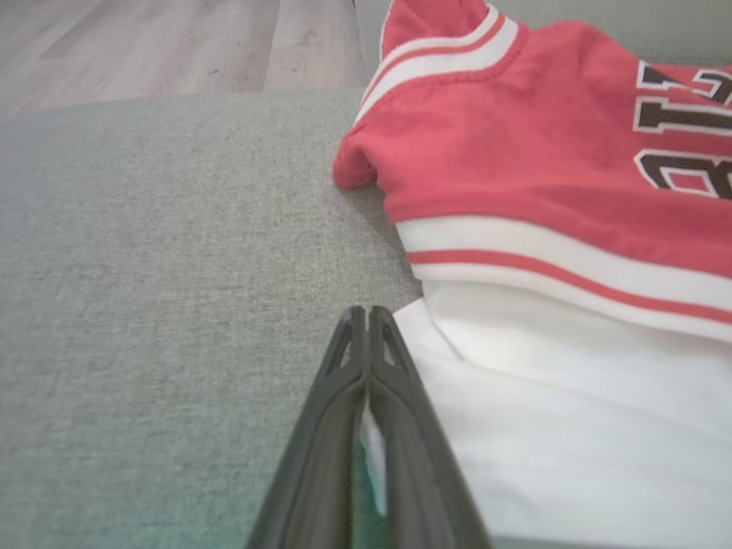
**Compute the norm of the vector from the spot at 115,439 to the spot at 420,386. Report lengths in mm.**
77 millimetres

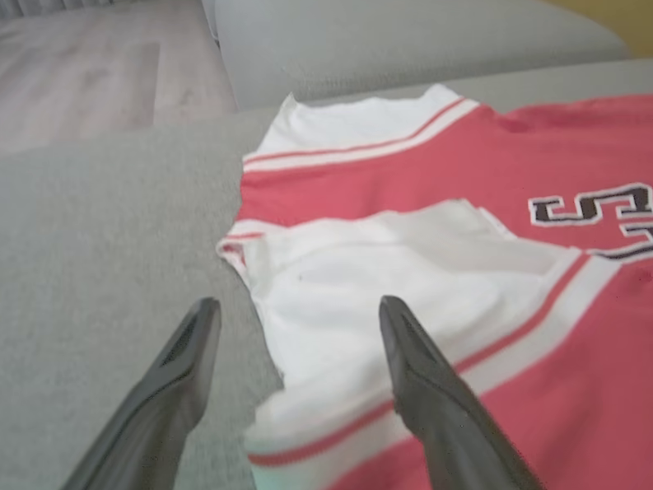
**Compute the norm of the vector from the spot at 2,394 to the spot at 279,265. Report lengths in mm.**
121 millimetres

